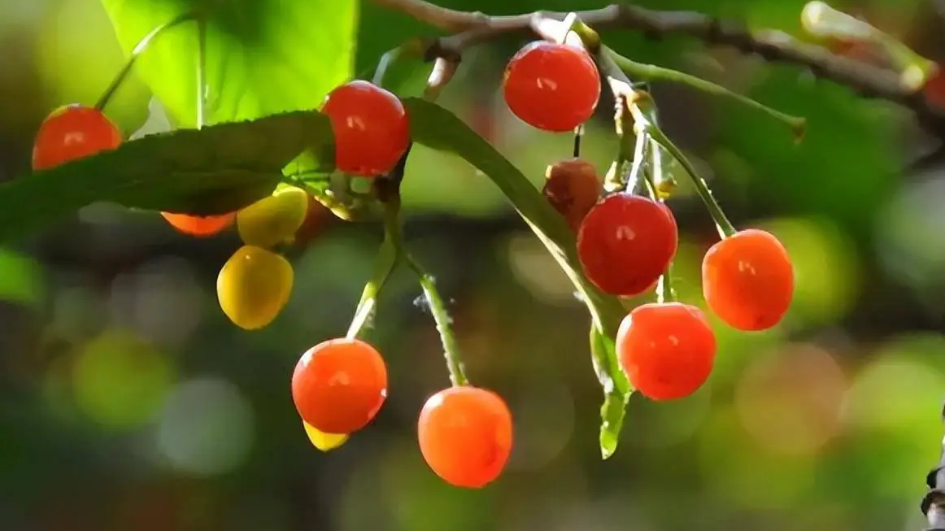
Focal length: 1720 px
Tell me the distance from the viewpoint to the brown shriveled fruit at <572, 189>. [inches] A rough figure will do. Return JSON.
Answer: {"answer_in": 6}
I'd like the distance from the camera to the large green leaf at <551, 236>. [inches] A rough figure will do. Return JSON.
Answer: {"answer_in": 6}
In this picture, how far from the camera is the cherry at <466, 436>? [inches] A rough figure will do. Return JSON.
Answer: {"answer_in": 6}
